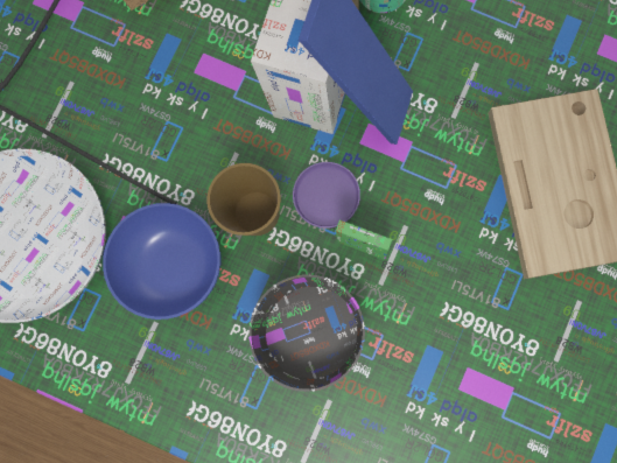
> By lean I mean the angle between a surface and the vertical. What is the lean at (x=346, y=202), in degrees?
90
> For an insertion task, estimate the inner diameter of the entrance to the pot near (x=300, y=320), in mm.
119
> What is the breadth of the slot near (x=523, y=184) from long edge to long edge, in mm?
11
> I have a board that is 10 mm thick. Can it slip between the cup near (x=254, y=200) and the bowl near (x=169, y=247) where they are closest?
Yes
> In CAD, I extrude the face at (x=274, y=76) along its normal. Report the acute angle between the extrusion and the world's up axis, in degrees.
90
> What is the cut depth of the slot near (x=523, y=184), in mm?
7
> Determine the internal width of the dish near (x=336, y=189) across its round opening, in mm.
77
